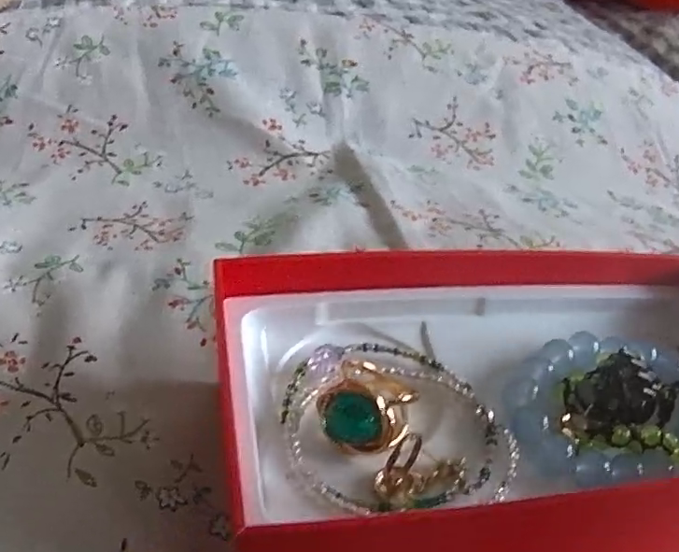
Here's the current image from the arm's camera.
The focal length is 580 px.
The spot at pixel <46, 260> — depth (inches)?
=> 10.9 inches.
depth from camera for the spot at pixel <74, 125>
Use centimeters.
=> 38.2 centimeters.
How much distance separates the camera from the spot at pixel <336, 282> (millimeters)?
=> 217 millimeters.
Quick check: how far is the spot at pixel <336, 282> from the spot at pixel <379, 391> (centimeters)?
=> 4.7 centimeters.
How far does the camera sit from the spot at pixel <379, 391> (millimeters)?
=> 181 millimeters.
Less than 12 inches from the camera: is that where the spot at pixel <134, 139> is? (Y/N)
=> N.
